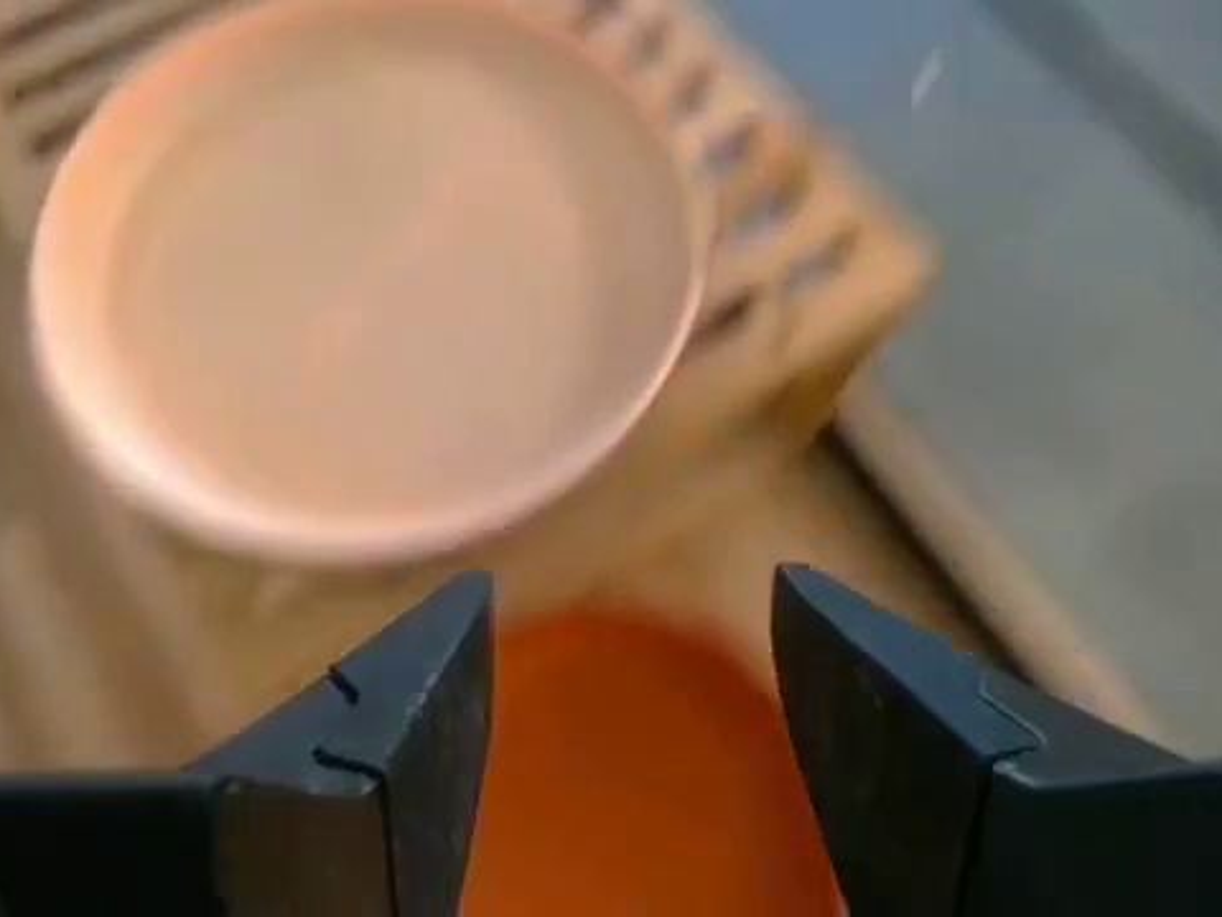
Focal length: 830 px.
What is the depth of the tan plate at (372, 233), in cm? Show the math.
True size ≈ 18.4 cm
Edge pixels: (31, 281), (701, 281)
Size in the image = 701 − 31 = 670 px
Depth = focal length × true size ÷ size in the image = 830 × 18.4 ÷ 670 = 22.8 cm
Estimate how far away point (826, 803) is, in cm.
8.7
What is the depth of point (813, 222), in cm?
27.3
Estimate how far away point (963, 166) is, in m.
1.487
